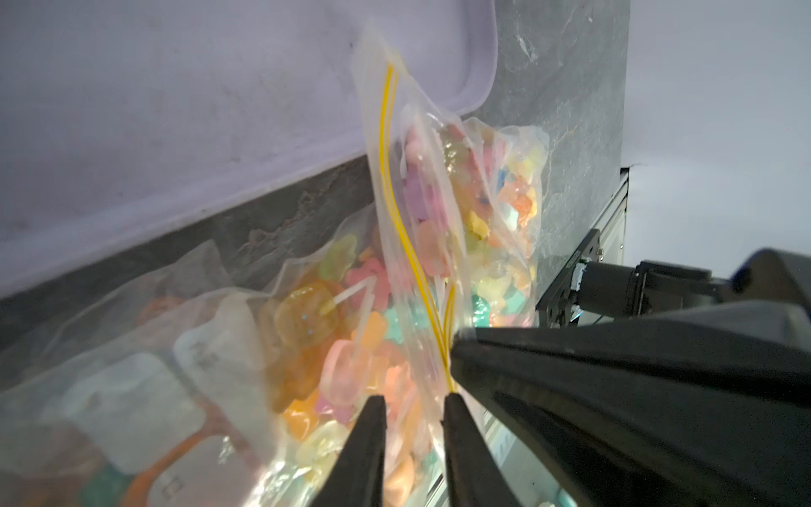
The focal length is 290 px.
**Question:** How far should I advance the hand so its fingertips are level with the lilac tray at x=173, y=108? [mm]
**Answer:** 27 millimetres.

**Question:** Exercise: find the lateral displacement from the fingertips to the lilac tray at x=173, y=108. [mm]
**Answer:** Left: 67 millimetres.

**Question:** Tell me the up/down offset of the lilac tray at x=173, y=108 relative to the end effector's line of sight in the wrist image. [mm]
**Answer:** Up: 85 millimetres.

